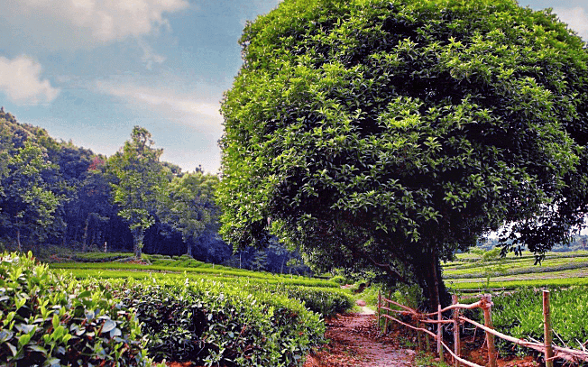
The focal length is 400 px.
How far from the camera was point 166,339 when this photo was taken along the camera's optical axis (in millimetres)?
5222

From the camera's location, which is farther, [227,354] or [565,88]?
[565,88]

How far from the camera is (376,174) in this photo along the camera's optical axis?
21.5 ft

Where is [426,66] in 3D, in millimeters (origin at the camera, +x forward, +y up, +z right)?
(7169, 2152, 2427)

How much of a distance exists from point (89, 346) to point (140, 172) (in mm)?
37817

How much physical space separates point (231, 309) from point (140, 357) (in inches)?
95.0

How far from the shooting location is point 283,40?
26.3 ft

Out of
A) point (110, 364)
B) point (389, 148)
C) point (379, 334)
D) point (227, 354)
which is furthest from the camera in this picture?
point (379, 334)

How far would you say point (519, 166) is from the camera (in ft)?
23.0

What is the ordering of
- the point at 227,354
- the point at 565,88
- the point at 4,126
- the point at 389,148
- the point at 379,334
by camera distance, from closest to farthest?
the point at 227,354 → the point at 389,148 → the point at 565,88 → the point at 379,334 → the point at 4,126

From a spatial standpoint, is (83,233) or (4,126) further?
(83,233)

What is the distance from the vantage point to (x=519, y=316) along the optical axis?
23.1 ft

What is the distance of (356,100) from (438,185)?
2047 millimetres

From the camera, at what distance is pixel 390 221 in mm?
7006

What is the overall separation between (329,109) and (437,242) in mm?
4197

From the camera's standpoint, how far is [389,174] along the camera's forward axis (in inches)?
269

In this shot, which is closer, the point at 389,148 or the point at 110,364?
the point at 110,364

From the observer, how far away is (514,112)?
6.64 m

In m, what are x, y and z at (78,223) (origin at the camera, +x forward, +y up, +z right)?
(37.94, -3.51, -19.53)

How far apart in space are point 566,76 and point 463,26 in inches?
110

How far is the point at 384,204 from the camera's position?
20.8ft

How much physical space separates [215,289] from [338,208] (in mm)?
2513

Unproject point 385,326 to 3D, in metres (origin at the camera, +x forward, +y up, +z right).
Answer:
(12.74, -4.43, 2.87)
